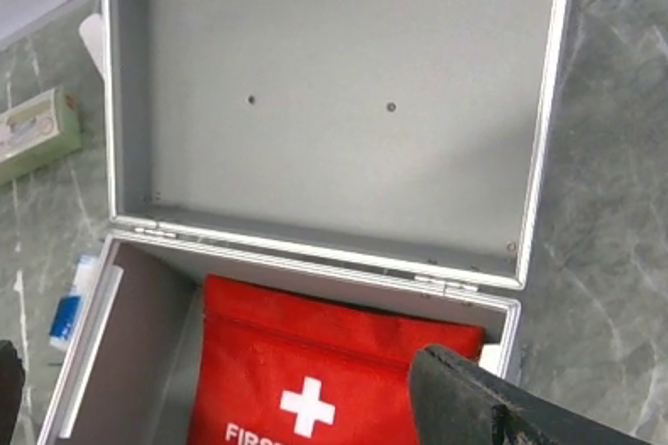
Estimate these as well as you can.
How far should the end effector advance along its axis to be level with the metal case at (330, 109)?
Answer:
23.1 cm
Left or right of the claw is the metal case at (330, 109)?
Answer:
right
